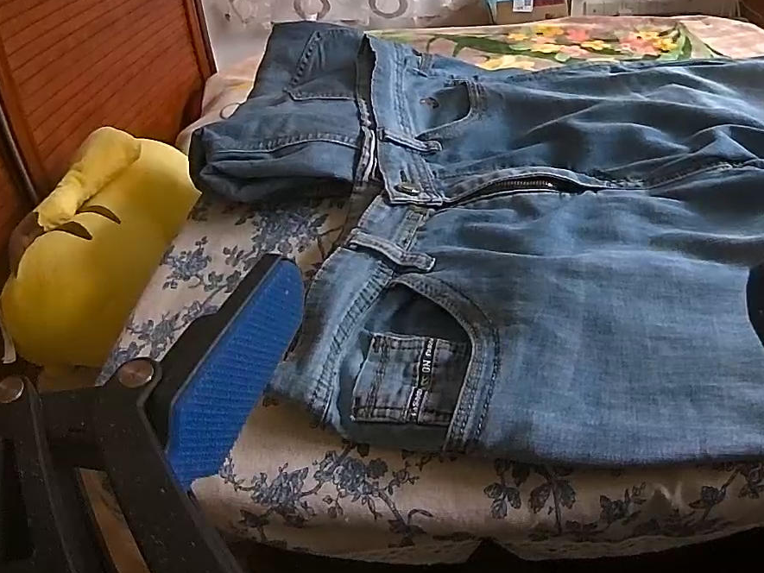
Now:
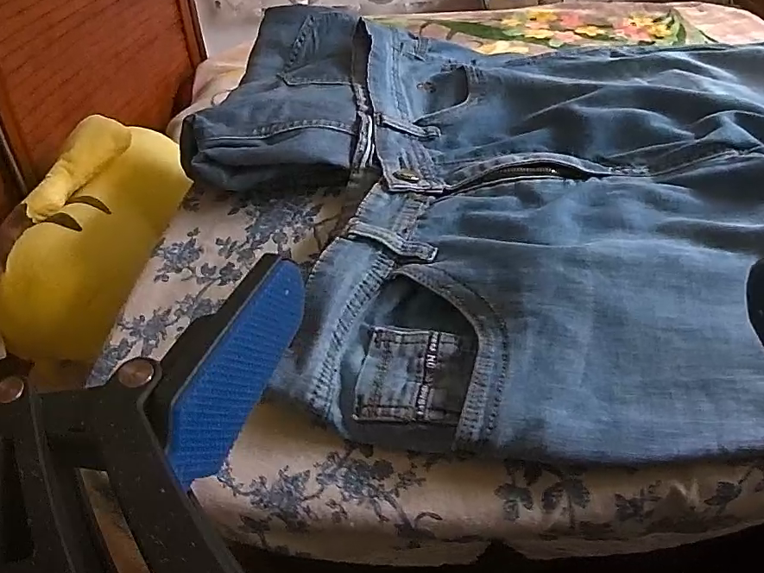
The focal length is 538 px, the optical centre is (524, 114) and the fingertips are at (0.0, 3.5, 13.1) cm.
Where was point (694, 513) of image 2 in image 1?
[679, 515]
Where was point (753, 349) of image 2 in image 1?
[742, 356]
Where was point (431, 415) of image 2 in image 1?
[424, 416]
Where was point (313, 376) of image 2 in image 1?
[313, 378]
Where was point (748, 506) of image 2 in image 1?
[733, 511]
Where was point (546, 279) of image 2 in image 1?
[538, 288]
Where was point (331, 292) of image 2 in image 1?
[333, 299]
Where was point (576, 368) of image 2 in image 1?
[565, 373]
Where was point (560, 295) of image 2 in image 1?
[552, 304]
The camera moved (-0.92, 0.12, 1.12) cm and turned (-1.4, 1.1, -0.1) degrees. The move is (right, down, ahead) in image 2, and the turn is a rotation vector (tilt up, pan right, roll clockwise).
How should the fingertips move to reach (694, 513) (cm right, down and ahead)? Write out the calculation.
In image 1: (679, 515)
Lens distortion: too large to triangulate
Depth by eye ≈ 18.8 cm
Right of the camera ≈ 7.8 cm
Down from the camera ≈ 18.4 cm
Offset = (right, down, depth) - fingertips = (7.8, 18.4, 18.8) - (0.0, 3.5, 13.1) = (7.8, 14.9, 5.7) cm
Between the fingers? no
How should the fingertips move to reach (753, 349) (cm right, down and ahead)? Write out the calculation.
In image 1: (742, 356)
Lens distortion: too large to triangulate
Depth by eye ≈ 23.6 cm
Right of the camera ≈ 11.6 cm
Down from the camera ≈ 11.9 cm
Offset = (right, down, depth) - fingertips = (11.6, 11.9, 23.6) - (0.0, 3.5, 13.1) = (11.6, 8.4, 10.5) cm
Between the fingers? no
